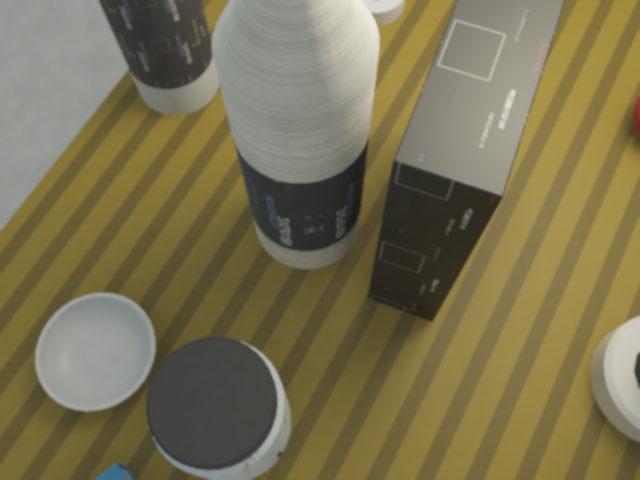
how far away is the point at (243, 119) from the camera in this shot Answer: The point at (243, 119) is at a depth of 356 millimetres.
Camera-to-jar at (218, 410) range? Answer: From the viewpoint of this photo, the jar at (218, 410) is 391 millimetres away.
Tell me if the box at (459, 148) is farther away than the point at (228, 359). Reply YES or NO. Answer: NO
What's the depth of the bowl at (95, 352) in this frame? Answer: The distance between the camera and the bowl at (95, 352) comes out to 517 millimetres.
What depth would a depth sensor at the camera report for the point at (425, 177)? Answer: Judging by eye, the point at (425, 177) is 327 millimetres from the camera.
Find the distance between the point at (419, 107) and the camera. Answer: Along the camera's viewing axis, the point at (419, 107) is 336 millimetres out.
